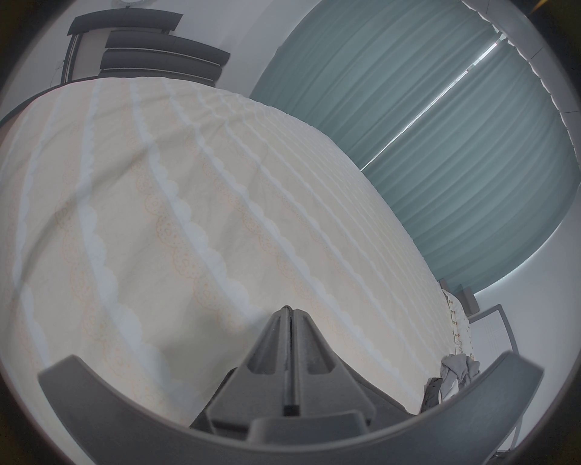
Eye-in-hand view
Seen from the camera, the point at [216, 248] lies at a depth of 5in.
In camera coordinates, the point at [328, 179] has a depth of 16in.
Looking at the point at [365, 346] and the point at [337, 92], the one further back is the point at [337, 92].
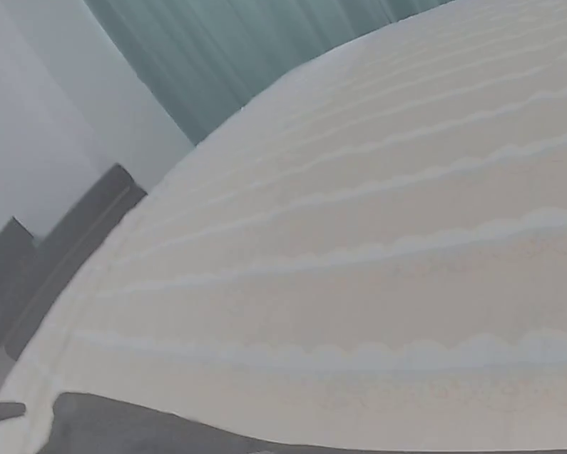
Seen from the camera, the point at [472, 235] lies at a depth of 7in.
In camera coordinates, the point at [274, 240] has a depth of 13in.
Looking at the point at [407, 413] and the point at [274, 253], the one further back is the point at [274, 253].
